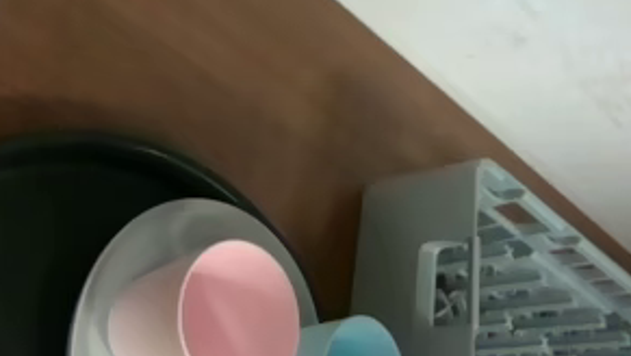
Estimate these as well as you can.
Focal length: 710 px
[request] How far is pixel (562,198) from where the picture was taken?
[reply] 0.901 m
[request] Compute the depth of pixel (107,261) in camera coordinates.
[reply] 0.390 m
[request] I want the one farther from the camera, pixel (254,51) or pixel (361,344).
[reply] Pixel (254,51)
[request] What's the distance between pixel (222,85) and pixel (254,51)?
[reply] 0.051 m
